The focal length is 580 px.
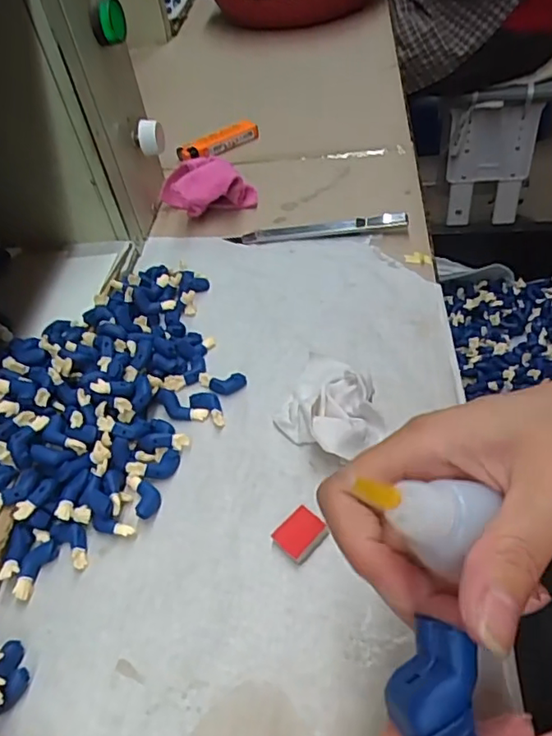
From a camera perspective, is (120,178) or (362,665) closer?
(362,665)

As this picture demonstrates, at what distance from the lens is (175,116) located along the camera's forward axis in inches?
33.69

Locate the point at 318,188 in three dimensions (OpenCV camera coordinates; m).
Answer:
(0.036, -0.151, 0.492)

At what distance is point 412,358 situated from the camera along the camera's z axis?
1.129ft

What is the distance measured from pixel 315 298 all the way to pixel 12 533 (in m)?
0.226

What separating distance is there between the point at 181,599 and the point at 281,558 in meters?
0.048

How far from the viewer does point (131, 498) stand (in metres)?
0.301

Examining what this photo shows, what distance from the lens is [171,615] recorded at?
259 mm

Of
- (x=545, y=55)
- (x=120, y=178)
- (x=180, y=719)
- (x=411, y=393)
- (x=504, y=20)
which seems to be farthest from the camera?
(x=545, y=55)

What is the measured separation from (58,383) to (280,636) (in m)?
0.178

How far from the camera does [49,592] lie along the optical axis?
0.273m

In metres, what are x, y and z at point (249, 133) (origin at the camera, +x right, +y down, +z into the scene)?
(-0.026, -0.225, 0.560)

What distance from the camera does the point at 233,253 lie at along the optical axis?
0.439 metres

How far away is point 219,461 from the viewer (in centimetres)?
31.1

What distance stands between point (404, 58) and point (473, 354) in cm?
65.7

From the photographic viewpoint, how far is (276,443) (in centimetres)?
31.5

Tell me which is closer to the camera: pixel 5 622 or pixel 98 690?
pixel 98 690

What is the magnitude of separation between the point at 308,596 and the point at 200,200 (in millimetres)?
314

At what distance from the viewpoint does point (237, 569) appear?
269mm

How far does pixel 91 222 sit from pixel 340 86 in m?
0.451

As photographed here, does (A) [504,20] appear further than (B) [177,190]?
Yes

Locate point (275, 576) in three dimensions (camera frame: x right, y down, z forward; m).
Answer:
(0.000, 0.094, 0.265)

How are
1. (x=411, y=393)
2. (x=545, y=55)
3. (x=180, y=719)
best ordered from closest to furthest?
(x=180, y=719) → (x=411, y=393) → (x=545, y=55)
